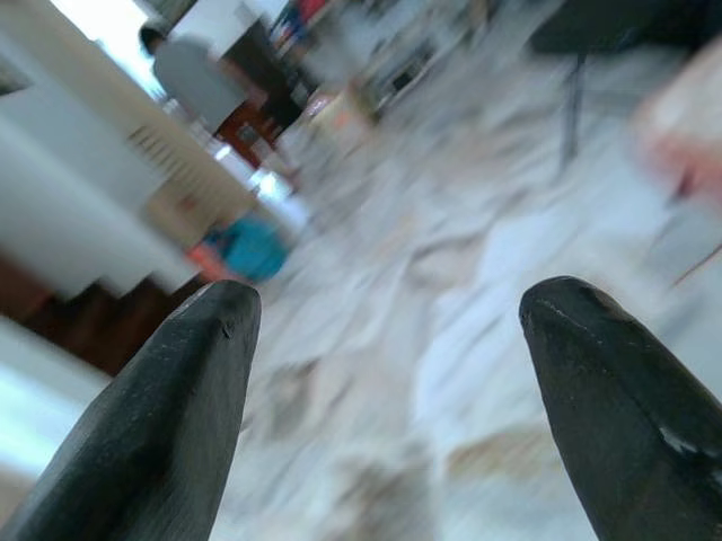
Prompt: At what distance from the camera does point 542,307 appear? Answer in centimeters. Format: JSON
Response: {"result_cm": 9.1}

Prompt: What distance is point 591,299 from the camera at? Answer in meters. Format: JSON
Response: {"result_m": 0.086}

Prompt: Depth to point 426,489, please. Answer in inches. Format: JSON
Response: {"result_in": 37.7}

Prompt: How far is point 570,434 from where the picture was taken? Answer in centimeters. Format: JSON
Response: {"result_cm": 8.4}

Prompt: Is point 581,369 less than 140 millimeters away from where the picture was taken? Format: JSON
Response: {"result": true}

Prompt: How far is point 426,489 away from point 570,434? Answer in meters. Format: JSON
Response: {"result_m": 0.978}

